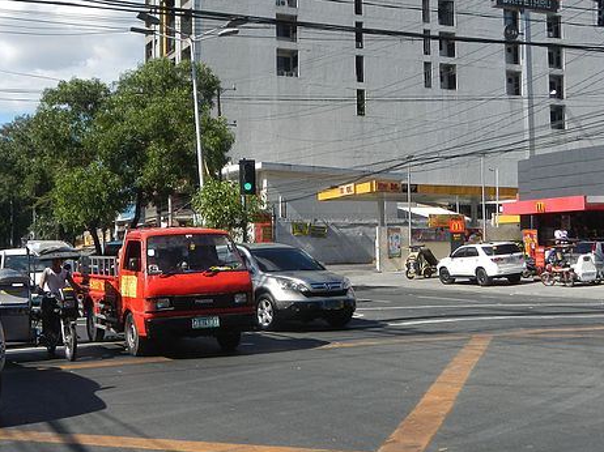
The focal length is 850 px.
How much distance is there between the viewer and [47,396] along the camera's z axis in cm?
961

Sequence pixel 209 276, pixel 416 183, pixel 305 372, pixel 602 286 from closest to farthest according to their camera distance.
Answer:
pixel 305 372
pixel 209 276
pixel 602 286
pixel 416 183

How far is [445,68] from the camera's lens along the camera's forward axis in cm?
6937

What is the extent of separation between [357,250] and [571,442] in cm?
4848

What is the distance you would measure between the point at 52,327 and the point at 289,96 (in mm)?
48854

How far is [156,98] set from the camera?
4108cm

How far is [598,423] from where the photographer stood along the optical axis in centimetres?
782

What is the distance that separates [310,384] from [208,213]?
76.7ft

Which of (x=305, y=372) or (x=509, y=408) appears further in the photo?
(x=305, y=372)

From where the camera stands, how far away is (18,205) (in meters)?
75.6

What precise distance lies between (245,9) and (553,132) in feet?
93.4

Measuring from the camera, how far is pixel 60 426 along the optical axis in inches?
311

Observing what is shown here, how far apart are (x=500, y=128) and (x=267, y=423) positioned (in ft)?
216

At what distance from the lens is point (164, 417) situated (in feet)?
27.3

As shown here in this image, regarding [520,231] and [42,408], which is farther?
[520,231]

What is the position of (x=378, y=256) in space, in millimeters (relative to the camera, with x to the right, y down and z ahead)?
(4284, 1719, 48417)

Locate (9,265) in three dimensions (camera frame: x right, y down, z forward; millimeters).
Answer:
(-7920, 1085, 22670)

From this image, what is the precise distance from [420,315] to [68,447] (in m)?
13.9

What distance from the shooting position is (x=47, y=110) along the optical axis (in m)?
43.6

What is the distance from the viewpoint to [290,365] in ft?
39.1

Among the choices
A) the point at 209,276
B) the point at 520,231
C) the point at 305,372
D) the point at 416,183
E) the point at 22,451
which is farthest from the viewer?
the point at 416,183

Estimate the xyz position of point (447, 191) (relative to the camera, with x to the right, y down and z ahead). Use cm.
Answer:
(1085, -261, 6433)

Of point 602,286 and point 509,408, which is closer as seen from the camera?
point 509,408
